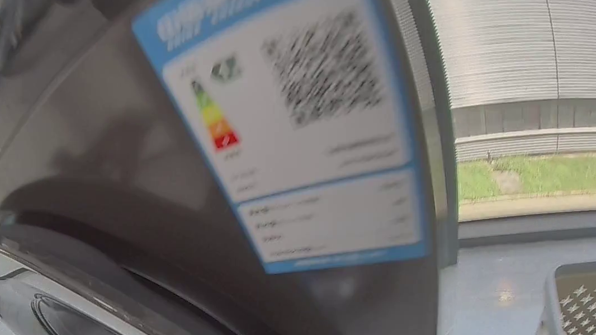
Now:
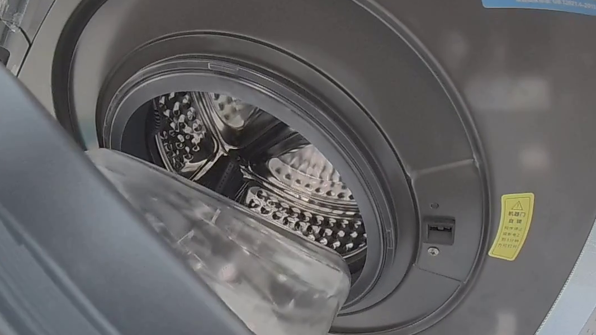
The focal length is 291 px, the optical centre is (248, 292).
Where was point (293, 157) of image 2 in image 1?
hidden
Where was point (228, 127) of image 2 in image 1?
hidden
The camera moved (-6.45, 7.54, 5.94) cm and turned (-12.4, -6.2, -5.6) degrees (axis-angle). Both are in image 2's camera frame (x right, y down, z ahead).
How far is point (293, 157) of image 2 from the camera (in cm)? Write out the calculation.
Match in image 1: hidden, so can't triangulate
Depth by eye ≈ 54.1 cm
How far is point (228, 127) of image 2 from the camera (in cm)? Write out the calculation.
Match in image 1: hidden, so can't triangulate
Depth by eye ≈ 55.7 cm
